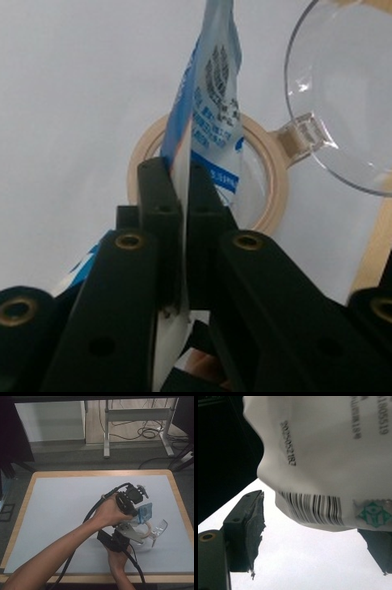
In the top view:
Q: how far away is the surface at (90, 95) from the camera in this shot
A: 27.0cm.
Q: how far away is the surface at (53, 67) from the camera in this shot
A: 26.9cm.
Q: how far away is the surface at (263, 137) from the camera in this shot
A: 18.2cm.
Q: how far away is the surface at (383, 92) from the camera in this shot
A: 30.6cm.
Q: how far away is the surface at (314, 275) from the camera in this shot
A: 28.0cm.
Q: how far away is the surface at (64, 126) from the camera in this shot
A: 26.3cm.
